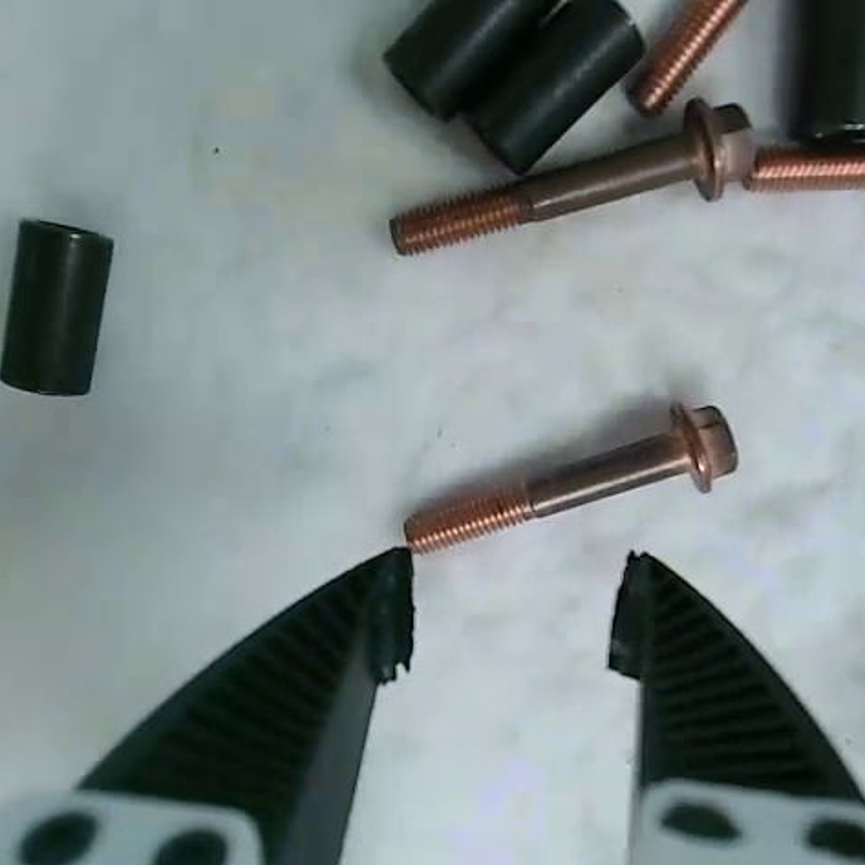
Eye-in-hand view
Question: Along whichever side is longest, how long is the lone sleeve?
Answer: About 3.4 cm

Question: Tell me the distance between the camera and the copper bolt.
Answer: About 17.8 cm

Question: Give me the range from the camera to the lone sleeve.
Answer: About 16.4 cm

